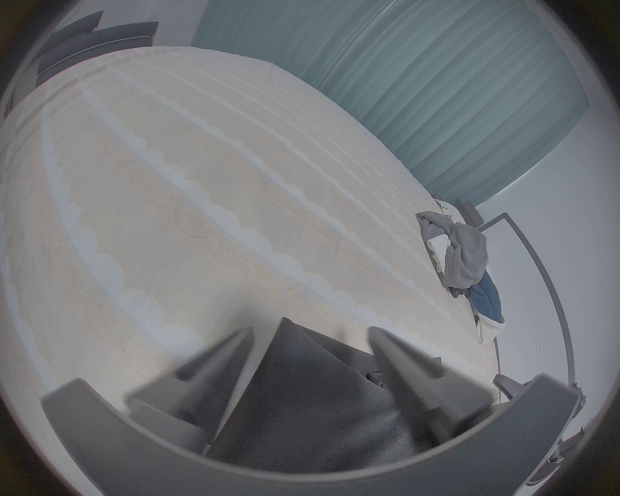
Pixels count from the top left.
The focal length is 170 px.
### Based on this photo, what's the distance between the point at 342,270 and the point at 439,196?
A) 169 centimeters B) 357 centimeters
A)

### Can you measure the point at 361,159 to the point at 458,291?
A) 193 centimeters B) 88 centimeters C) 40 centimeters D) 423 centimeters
C)

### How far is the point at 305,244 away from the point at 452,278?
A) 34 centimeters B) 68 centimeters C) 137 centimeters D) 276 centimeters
A)

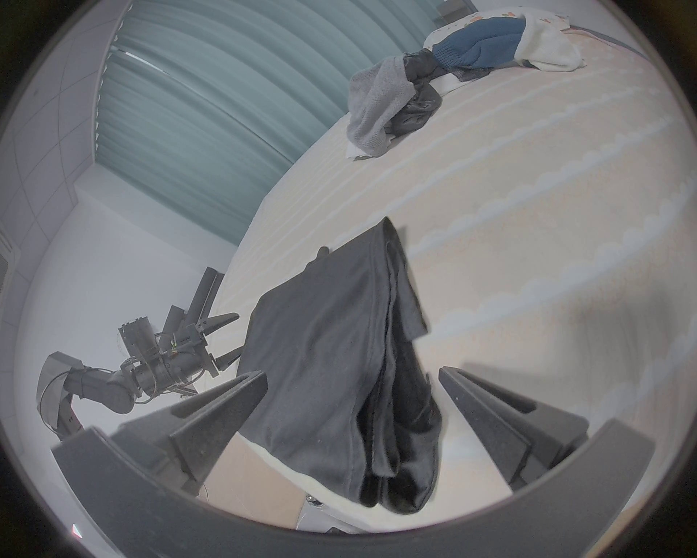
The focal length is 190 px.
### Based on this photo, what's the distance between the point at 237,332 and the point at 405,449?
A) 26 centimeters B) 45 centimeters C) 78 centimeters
B)

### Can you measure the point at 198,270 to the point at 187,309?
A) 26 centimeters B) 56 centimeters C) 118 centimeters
B)

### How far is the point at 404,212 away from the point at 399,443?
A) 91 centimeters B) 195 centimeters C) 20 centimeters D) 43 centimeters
C)

